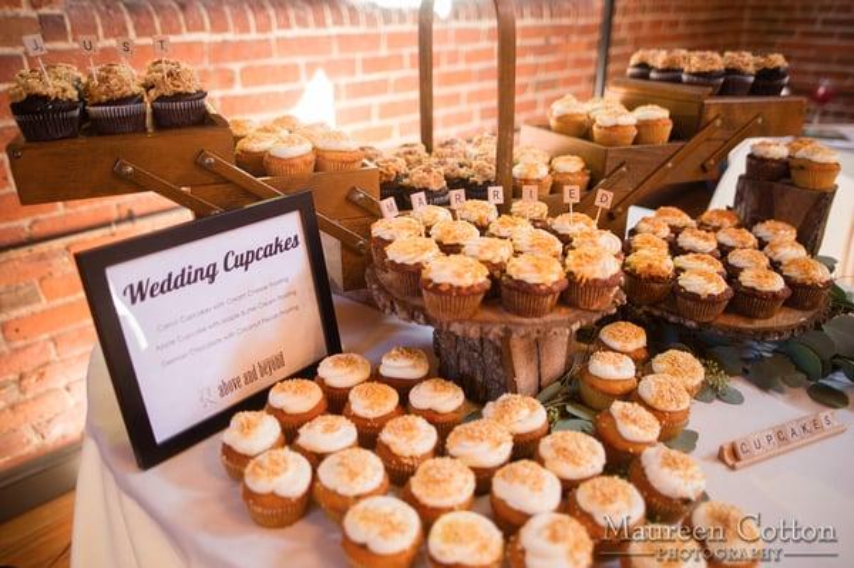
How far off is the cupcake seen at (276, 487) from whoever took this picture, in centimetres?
It's about 75.2 centimetres away.
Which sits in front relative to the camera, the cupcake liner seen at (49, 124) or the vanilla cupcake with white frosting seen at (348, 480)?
Looks like the vanilla cupcake with white frosting.
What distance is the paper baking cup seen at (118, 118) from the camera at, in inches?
37.7 inches from the camera.
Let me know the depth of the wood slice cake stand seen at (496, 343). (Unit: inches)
Roughly 35.2 inches from the viewpoint.
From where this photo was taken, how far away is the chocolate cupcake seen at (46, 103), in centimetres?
It's about 91.3 centimetres away.
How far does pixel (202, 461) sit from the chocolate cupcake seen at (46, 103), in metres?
Best guess: 0.407 metres.
